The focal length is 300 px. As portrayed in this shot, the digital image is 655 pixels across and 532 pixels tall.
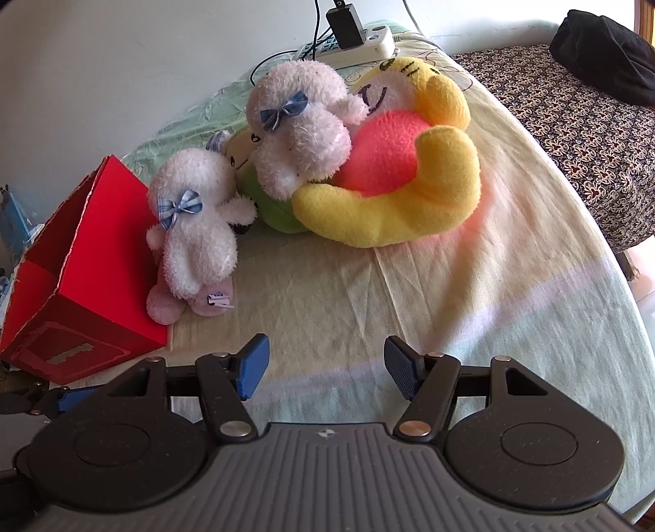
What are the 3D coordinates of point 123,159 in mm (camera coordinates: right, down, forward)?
(-540, -280, 633)

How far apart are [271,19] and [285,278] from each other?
550 mm

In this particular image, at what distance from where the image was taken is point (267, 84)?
189 mm

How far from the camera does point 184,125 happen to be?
0.544 meters

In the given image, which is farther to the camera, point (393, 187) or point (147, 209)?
point (147, 209)

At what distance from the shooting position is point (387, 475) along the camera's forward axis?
0.143 ft

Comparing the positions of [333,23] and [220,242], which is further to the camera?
[333,23]

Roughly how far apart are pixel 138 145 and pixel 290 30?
0.466m

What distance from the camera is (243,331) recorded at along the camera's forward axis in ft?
0.795

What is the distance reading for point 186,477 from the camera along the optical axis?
0.129ft

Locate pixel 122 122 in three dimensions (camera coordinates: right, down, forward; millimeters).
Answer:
(-507, -352, 562)

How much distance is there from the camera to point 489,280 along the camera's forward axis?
0.186 metres

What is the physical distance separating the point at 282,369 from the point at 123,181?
27.4cm

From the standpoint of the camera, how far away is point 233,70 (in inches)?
21.16

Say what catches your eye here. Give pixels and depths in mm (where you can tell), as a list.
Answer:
- patterned cover [573, 122]
- green plush [274, 208]: 233 mm
- blue bow [190, 201]: 215 mm
- red cardboard box [90, 278]: 203 mm
- power strip [379, 46]: 359 mm
- coral belly [392, 180]: 177 mm

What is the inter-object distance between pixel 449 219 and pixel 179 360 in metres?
0.255

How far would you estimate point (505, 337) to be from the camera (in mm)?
165

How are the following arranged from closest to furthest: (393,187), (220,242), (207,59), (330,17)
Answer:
(393,187) < (220,242) < (330,17) < (207,59)
